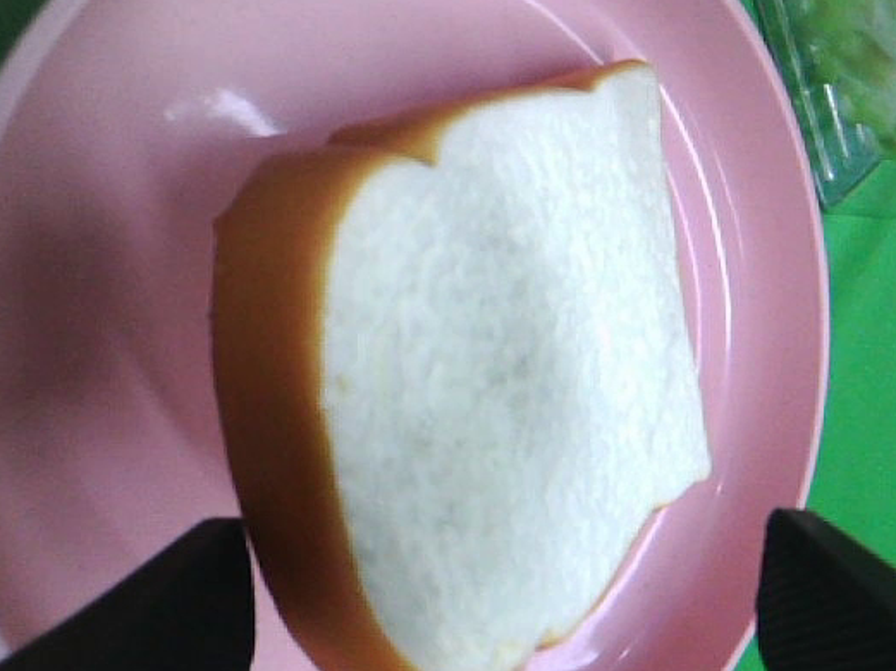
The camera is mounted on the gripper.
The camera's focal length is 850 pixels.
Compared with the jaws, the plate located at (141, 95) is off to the left.
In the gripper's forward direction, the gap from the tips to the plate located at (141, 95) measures 0.048 m.
